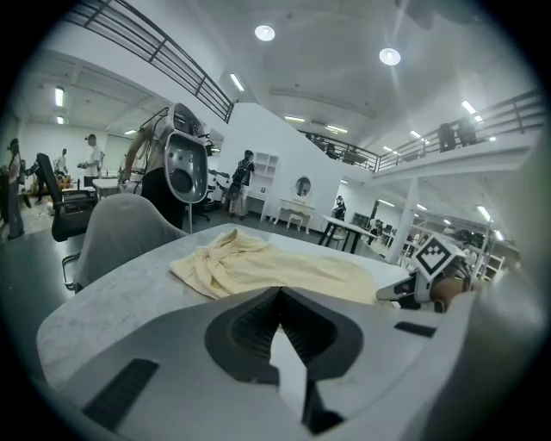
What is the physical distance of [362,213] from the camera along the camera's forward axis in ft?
19.829

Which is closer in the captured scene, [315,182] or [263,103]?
[315,182]

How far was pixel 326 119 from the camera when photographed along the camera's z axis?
6.296 metres

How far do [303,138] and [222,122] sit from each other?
279.1cm

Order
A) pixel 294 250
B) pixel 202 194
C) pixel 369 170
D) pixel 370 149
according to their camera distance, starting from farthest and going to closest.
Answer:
pixel 370 149 > pixel 369 170 > pixel 202 194 > pixel 294 250

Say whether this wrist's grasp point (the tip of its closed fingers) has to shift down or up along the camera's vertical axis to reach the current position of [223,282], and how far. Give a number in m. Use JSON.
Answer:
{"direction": "down", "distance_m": 0.063}

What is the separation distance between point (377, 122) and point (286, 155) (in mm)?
5841

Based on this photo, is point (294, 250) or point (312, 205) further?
point (312, 205)

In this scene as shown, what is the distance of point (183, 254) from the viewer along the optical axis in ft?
0.905

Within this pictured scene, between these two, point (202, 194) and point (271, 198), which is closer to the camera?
point (202, 194)

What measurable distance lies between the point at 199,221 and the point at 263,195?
1.869 meters

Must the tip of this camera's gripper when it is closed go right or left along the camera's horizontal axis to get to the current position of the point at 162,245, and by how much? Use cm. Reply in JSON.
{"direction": "left", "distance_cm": 54.0}

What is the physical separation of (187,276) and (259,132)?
460.7cm

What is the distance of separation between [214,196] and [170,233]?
3.426 m

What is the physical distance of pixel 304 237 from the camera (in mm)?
3247

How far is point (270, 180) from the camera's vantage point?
3.861 m

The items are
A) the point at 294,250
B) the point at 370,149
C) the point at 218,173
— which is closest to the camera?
the point at 294,250

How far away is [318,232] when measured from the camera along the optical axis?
402.1 cm

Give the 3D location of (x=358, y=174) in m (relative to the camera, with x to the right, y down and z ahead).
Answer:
(3.479, -2.030, 4.918)

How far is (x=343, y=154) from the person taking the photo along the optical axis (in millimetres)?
5107

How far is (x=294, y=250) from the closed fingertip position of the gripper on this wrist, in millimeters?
369

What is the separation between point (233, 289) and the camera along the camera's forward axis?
0.216 metres

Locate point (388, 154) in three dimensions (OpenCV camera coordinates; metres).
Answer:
(4.680, -2.827, 4.150)

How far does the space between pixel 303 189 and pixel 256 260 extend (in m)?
3.785

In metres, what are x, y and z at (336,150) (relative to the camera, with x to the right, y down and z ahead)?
(2.717, -3.317, 5.334)

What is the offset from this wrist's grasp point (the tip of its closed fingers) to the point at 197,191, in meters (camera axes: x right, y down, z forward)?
(-0.562, -0.260, 0.698)

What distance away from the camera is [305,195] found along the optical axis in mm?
3876
